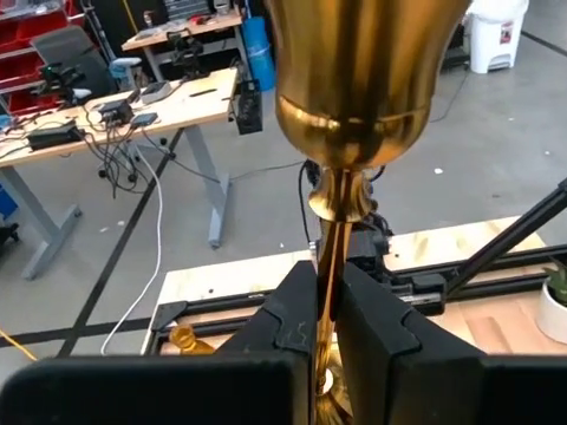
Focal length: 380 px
The segment joining the spot at pixel (17, 51) and the gold candlestick at (353, 108) has a length of 4.74 meters.
A string stretched from the spot at pixel (23, 295) to the spot at pixel (484, 117) would measure 3.35 meters.
From where the picture was taken, the gold candlestick at (353, 108) is about 0.07 meters away.
In the real scene, the spot at pixel (31, 254) and the spot at pixel (502, 377) are separated by 3.07 meters, point to point.
distance from the spot at pixel (97, 334) to the spot at pixel (269, 161) is roughly 1.70 meters
In camera coordinates, the spot at pixel (17, 51) has a depth of 3.73 meters.
Between the spot at pixel (484, 117) and the spot at pixel (23, 295), the one more in the foreground is the spot at pixel (23, 295).
From where the picture was taken, the spot at pixel (97, 334) is about 1.90 meters away.
